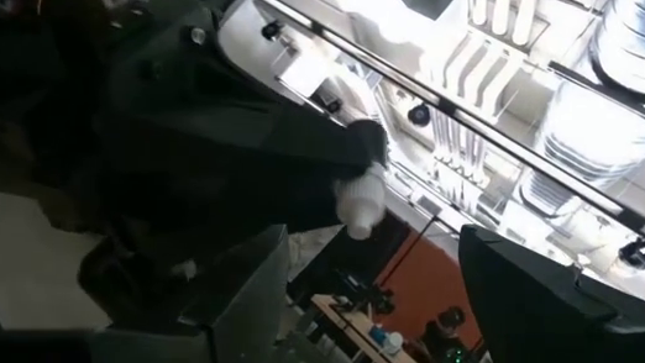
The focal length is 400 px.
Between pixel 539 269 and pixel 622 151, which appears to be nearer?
pixel 539 269

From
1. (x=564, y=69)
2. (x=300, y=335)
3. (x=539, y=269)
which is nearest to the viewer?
(x=539, y=269)

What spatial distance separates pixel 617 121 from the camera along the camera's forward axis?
1.935 meters

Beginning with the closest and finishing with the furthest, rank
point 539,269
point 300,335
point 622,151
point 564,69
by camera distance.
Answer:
point 539,269 < point 564,69 < point 622,151 < point 300,335

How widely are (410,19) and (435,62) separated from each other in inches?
24.05

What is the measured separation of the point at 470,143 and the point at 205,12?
4.087 m

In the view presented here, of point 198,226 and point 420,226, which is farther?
point 420,226

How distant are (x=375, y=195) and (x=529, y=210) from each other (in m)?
4.417

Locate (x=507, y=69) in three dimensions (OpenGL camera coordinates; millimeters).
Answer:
(1330, 805, -2806)

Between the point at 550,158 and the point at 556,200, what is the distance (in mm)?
860

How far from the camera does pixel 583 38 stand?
88.63 inches

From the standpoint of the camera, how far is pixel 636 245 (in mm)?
3310

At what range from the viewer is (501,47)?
2.720 metres

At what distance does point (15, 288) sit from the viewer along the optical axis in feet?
7.248

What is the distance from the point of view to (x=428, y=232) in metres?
4.347

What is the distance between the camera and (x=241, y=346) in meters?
0.065

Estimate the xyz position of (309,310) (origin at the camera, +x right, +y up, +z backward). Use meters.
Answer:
(-0.094, -0.982, -3.085)

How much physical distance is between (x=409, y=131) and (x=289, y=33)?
188.1 centimetres

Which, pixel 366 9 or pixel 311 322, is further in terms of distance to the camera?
pixel 311 322

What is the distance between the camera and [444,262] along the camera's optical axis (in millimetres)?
3954

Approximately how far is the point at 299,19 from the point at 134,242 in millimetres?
3680

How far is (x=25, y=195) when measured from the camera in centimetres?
13.3

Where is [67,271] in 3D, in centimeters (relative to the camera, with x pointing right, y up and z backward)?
(-162.3, -57.1, -264.7)
